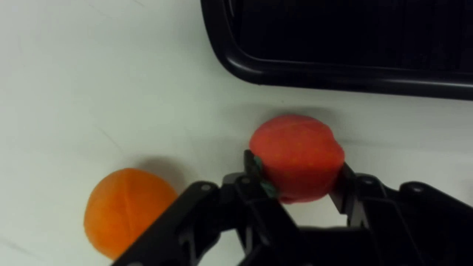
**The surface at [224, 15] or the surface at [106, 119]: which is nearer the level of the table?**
the surface at [106, 119]

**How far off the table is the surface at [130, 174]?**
about 0.028m

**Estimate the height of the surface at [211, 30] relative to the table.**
about 0.028m

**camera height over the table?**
about 0.188m

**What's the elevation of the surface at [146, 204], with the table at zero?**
about 0.035m

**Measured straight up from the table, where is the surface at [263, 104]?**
about 0.000m

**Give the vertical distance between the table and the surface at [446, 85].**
about 0.026m

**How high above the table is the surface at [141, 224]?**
about 0.040m

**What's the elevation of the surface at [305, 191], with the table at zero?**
about 0.048m

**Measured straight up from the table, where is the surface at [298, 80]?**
about 0.030m

